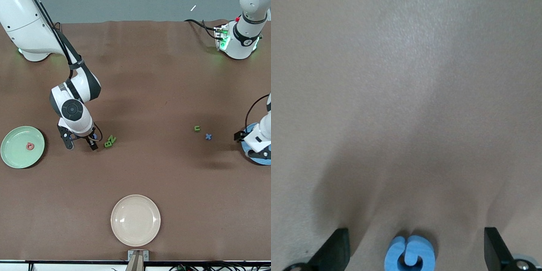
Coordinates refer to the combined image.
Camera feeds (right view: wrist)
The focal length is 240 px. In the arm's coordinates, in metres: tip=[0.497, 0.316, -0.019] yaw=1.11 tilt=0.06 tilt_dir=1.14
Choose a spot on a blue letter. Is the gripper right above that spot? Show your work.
Blue letter: at (410, 261)
Spot straight below the gripper: (416, 232)
Gap right in the image ≈ -0.004 m
Gap up in the image ≈ -0.008 m
Image right, in the arm's axes = (cos(yaw), sin(yaw)) = (cos(1.11), sin(1.11)) = (0.445, 0.896)
Image up, in the arm's axes = (-sin(yaw), cos(yaw)) = (-0.896, 0.445)
Move = gap right · image right + gap up · image up = -0.004 · (0.445, 0.896) + (-0.008) · (-0.896, 0.445) = (0.005, -0.007) m
Goal = tip + move = (0.497, 0.316) + (0.005, -0.007) = (0.502, 0.309) m
Length of the move = √(0.005² + (-0.007)²) = 0.009 m
Lined up (within 0.02 m)? 0.009 < 0.02, so yes
